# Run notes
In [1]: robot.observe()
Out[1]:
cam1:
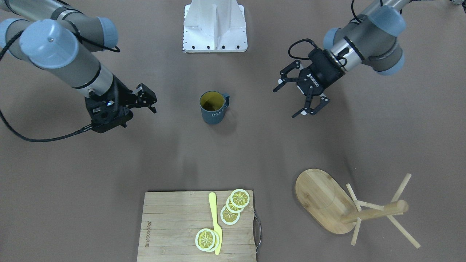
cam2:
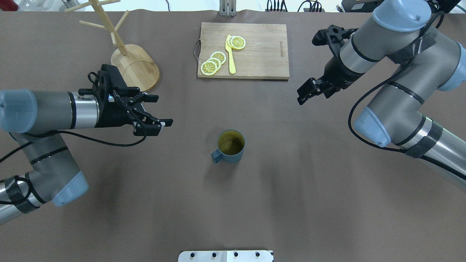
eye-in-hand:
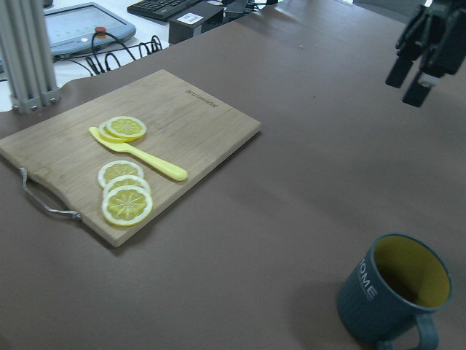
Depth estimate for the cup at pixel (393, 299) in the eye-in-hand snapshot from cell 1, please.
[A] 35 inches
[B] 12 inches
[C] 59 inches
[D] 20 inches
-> B
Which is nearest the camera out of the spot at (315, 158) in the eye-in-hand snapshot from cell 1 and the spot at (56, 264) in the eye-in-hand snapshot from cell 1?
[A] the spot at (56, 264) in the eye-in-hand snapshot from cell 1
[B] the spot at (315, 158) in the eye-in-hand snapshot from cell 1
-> A
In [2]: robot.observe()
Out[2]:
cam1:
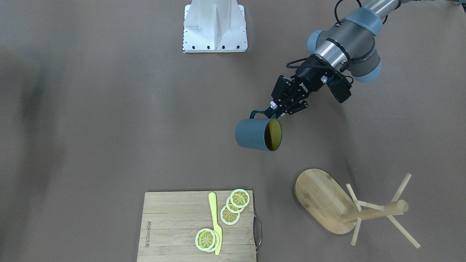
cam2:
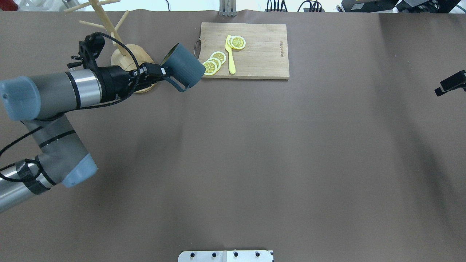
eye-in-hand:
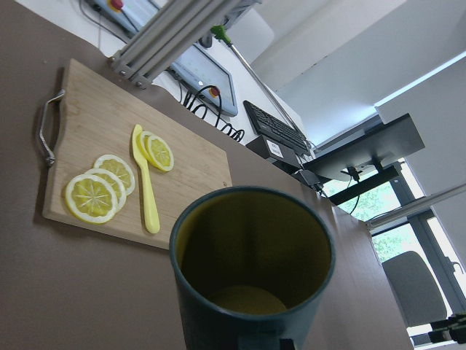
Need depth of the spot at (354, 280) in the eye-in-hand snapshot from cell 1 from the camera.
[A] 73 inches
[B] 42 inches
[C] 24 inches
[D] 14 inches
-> D
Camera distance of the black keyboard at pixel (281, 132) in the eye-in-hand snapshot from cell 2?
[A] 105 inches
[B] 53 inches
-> B
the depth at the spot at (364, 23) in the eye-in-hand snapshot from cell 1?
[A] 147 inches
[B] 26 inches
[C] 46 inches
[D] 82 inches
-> C
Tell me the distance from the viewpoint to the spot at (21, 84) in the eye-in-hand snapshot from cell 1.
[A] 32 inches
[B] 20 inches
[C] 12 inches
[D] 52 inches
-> B
